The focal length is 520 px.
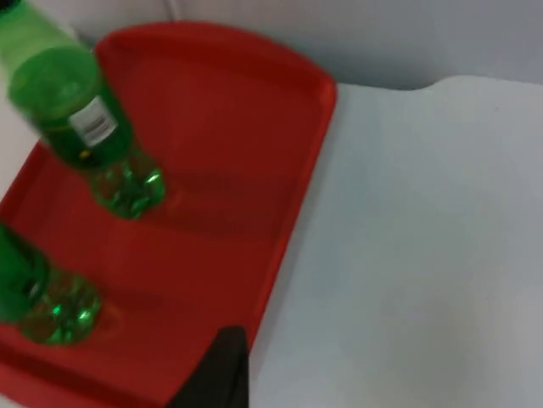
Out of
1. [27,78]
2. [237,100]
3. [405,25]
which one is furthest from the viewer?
[237,100]

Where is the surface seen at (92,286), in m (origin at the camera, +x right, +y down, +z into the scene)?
(-0.144, 0.055, 0.423)

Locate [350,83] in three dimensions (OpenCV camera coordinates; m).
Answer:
(0.085, -0.144, 0.553)

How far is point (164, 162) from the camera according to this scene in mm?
483

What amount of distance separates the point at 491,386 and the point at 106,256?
321mm

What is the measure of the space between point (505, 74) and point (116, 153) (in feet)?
1.187

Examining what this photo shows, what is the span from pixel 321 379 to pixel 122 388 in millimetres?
151

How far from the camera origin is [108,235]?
455mm

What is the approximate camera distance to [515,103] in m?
0.483

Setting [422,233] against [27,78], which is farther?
[422,233]

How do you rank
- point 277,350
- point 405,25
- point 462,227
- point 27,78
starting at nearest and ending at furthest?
point 27,78, point 277,350, point 462,227, point 405,25

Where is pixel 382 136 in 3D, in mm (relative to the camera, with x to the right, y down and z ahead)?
(103, -76, 480)

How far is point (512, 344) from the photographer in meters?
0.390

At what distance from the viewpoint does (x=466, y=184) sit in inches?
17.75

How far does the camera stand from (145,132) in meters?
0.499

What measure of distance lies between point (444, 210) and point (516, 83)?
15.6 centimetres

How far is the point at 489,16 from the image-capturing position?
0.434 m

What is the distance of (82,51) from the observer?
31.6 centimetres

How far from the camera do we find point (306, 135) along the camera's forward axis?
48.2cm

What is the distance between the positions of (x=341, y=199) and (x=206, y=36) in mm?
215

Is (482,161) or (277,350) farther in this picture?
(482,161)

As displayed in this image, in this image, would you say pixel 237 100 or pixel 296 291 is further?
pixel 237 100

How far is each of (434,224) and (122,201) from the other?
263 millimetres
